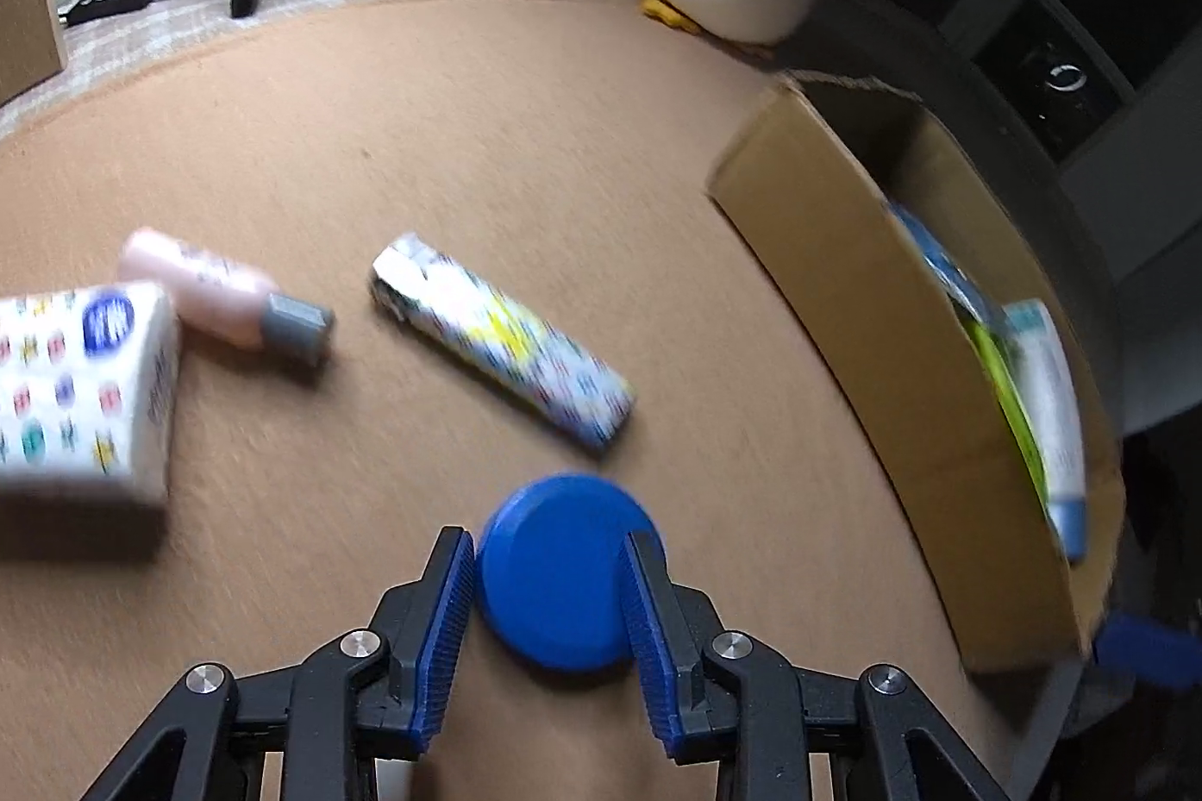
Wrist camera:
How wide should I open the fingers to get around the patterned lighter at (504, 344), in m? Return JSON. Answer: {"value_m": 0.024}
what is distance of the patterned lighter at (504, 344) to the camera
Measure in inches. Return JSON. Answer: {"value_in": 6.1}
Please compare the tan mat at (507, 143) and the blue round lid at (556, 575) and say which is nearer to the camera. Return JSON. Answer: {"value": "blue round lid"}
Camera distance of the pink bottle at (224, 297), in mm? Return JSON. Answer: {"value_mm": 130}
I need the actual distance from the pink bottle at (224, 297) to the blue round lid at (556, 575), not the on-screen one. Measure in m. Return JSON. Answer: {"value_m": 0.119}
